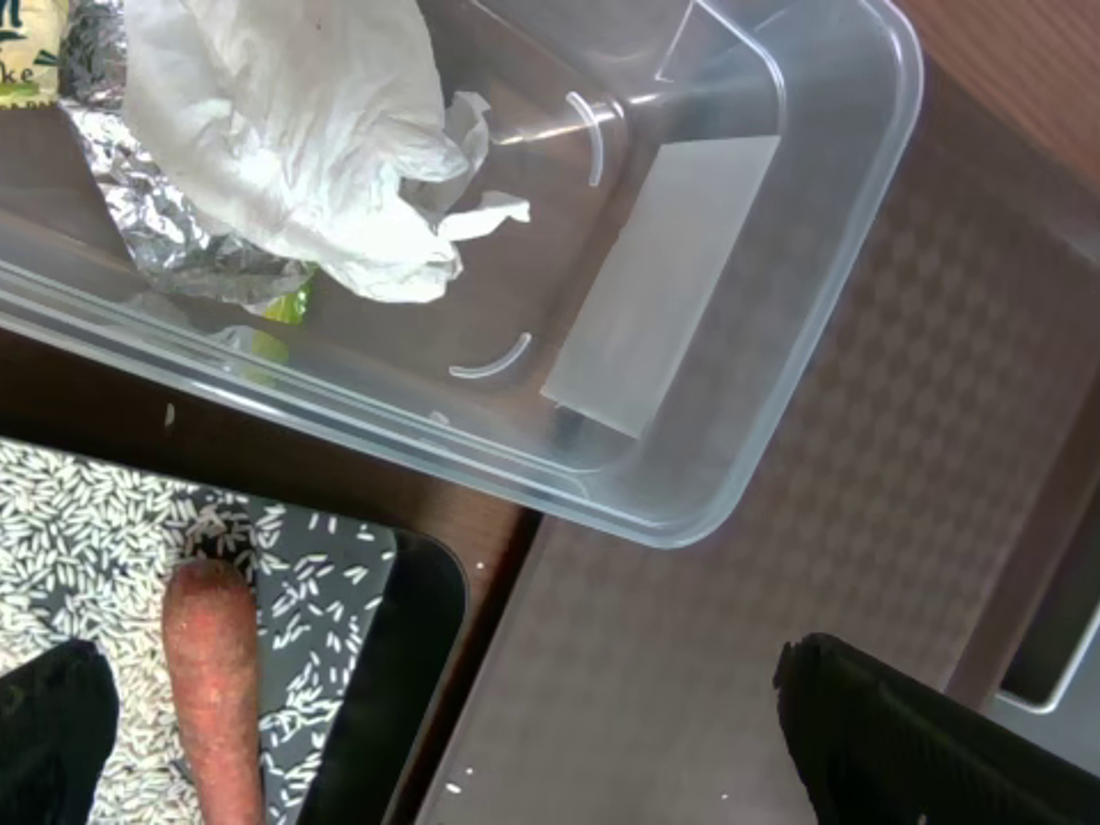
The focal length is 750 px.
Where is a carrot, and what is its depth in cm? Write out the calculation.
Position in the image: (209, 610)
Opposite edges: (175, 694), (255, 690)
Size in pixels = √((255 - 175)² + (694 - 690)²) = 80 px
True size ≈ 2.3 cm
Distance = focal length · true size / size in pixels = 750 · 2.3 / 80 = 21.6 cm
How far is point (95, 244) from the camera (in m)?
0.200
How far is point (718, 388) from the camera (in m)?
0.188
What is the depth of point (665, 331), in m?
0.211
